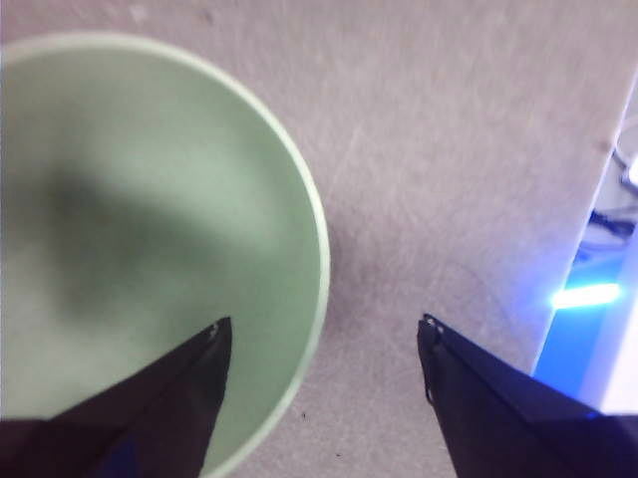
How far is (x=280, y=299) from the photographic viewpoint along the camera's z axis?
0.194 m

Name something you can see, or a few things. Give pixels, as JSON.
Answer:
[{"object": "green bowl", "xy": [131, 220]}]

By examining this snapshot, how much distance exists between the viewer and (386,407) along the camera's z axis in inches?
3.22

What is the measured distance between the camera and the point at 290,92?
272 millimetres

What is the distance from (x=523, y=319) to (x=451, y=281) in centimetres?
4.6

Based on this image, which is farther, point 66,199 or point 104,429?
point 66,199

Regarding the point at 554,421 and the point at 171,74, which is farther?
the point at 171,74

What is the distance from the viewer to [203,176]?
0.200 metres

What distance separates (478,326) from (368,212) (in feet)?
0.295

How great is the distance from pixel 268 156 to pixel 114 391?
0.420 feet

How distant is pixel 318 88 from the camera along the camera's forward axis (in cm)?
27.3

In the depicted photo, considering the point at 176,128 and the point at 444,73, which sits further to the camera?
the point at 444,73

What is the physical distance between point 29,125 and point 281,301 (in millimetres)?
118

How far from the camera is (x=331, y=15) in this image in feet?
0.916

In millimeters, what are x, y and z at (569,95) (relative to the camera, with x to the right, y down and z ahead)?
(148, -88, 277)

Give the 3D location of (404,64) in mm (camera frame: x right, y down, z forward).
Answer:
(47, -107, 276)

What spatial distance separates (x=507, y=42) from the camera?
0.921 feet

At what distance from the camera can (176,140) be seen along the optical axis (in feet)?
0.623
